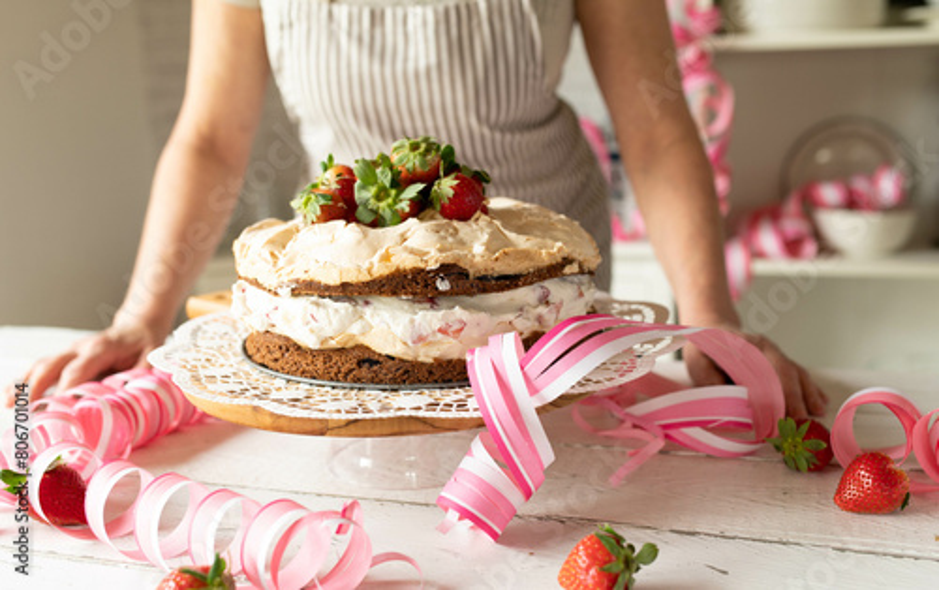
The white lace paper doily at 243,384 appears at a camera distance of 34.6 inches.
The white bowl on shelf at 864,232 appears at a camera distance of 69.4 inches.
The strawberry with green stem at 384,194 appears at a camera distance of 34.9 inches.
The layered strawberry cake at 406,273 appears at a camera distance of 33.7 inches.
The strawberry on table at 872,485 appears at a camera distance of 31.6 inches.
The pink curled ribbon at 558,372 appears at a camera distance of 31.7 inches.
